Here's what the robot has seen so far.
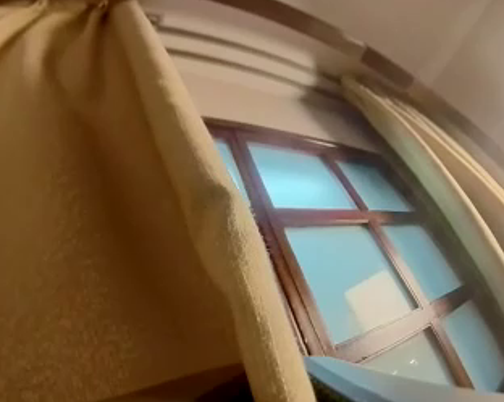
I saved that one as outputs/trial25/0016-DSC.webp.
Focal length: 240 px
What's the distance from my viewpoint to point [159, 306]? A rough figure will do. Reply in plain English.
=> The picture puts point [159, 306] at a depth of 13 centimeters.
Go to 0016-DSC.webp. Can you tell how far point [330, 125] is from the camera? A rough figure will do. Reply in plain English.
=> Measured from the camera, point [330, 125] is 86 centimeters away.
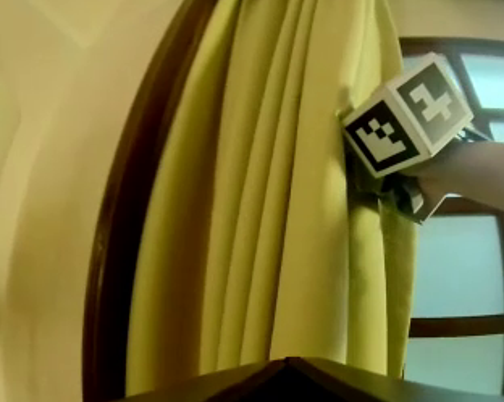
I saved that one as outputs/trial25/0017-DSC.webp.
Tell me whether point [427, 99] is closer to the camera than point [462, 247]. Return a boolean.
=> True
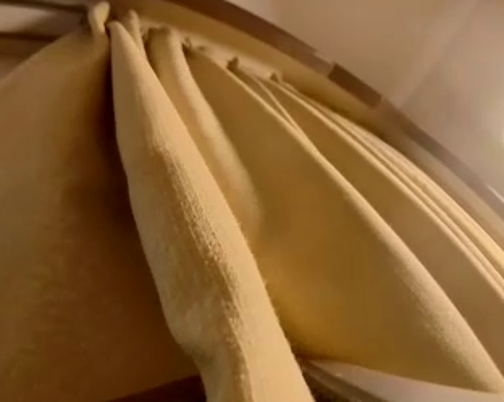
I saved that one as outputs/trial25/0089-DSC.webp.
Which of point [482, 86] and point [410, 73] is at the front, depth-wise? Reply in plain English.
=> Out of point [482, 86] and point [410, 73], closest to the camera is point [482, 86].
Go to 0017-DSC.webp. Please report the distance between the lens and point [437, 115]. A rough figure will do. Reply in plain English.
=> Seen from the camera, point [437, 115] lies at a depth of 16 centimeters.
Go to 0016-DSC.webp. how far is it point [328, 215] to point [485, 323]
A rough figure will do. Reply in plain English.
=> Point [485, 323] lies at a distance from point [328, 215] of about 53 centimeters.
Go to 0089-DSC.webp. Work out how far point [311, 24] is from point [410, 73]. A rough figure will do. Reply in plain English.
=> In the real scene, point [311, 24] and point [410, 73] are separated by 48 centimeters, point to point.
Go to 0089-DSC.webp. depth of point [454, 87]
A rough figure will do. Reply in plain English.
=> Measured from the camera, point [454, 87] is 73 centimeters away.
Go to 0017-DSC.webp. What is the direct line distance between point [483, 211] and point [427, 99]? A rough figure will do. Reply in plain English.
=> The vector from point [483, 211] to point [427, 99] has a length of 44 centimeters.
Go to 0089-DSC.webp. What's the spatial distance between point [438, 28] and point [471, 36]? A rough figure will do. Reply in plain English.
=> As the crow flies, point [438, 28] to point [471, 36] is 13 centimeters.
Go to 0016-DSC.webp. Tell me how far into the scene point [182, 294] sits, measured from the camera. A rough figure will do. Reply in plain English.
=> Point [182, 294] is at a depth of 13 centimeters.
